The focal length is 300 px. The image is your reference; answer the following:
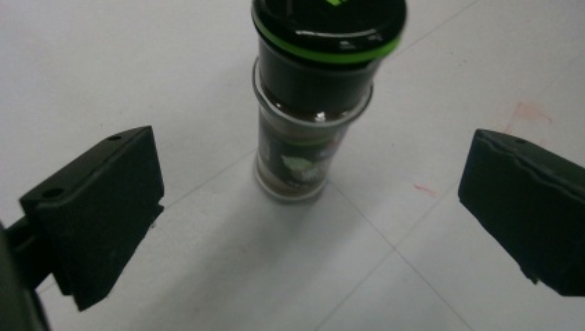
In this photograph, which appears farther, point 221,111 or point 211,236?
point 221,111

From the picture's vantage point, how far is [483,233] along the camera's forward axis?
16.6 centimetres

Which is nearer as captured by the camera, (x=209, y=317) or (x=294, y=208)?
(x=209, y=317)

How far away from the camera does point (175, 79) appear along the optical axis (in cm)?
19.4

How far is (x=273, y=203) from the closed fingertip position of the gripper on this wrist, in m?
0.062

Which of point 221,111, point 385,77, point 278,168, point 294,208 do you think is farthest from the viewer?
point 385,77

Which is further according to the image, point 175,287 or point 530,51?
point 530,51

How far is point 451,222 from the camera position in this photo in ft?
0.549

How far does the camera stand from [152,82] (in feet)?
0.629

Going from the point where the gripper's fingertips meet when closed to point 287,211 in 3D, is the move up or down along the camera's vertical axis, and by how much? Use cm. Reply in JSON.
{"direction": "down", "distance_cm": 2.9}

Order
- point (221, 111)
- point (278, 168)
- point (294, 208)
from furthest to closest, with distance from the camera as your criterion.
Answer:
point (221, 111) → point (294, 208) → point (278, 168)

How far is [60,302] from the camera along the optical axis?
0.429ft

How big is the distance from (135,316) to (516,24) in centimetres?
34.8

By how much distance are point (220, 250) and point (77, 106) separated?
12.4cm

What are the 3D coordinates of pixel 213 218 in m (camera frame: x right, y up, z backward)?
(-0.041, -0.027, -0.155)

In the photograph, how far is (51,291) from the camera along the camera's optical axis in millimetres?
131

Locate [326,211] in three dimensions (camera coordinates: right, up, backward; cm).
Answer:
(1.8, -2.5, -16.3)

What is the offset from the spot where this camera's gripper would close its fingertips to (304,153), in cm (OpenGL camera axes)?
(0.0, 0.0, -0.8)

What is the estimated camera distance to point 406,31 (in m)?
0.239

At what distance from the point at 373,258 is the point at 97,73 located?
7.92 inches

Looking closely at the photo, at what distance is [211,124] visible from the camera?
0.181 meters

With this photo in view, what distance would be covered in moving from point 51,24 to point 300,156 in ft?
0.694

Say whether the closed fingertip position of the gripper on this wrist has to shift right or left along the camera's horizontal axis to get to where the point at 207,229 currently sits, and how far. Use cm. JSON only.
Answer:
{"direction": "left", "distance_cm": 4.8}

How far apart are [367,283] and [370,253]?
0.050 ft

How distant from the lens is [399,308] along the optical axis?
0.473ft

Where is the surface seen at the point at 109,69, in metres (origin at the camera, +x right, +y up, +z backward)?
(-0.119, 0.062, -0.193)

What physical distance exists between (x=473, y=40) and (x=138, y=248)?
0.922 feet
